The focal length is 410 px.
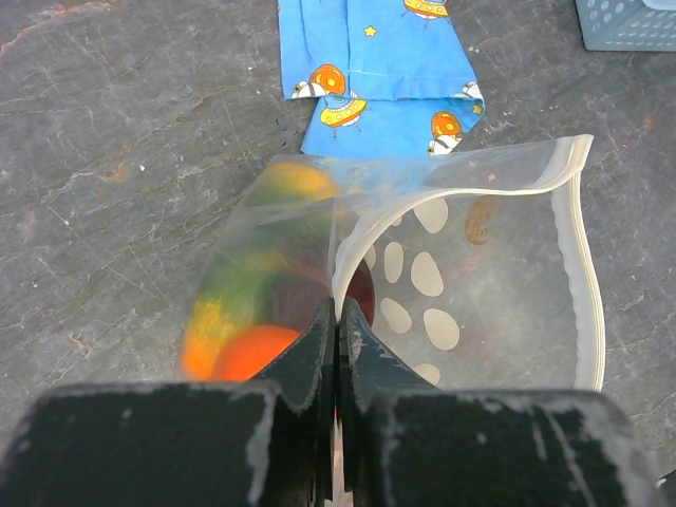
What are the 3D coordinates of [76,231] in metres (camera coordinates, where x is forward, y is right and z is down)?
(0.328, -0.216, -0.017)

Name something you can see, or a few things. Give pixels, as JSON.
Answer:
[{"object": "whitish zipper", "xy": [592, 285]}]

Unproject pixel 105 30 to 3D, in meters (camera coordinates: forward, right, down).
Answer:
(0.353, -0.208, -0.193)

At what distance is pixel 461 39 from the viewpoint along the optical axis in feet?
1.433

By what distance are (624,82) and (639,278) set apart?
0.761ft

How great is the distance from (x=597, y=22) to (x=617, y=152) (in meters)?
0.145

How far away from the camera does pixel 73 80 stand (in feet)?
1.122

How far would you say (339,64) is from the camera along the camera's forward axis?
0.391 metres

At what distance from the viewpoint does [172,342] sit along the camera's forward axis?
334mm

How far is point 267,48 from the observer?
1.263ft

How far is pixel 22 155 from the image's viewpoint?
0.326 metres

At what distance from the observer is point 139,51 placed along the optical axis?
358 mm

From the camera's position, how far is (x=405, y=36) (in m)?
0.410

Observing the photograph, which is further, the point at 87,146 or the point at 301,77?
the point at 301,77

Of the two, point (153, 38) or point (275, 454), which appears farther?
point (153, 38)

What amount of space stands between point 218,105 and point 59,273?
0.191 metres

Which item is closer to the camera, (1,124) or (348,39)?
(1,124)

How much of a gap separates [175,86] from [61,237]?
15.9 cm
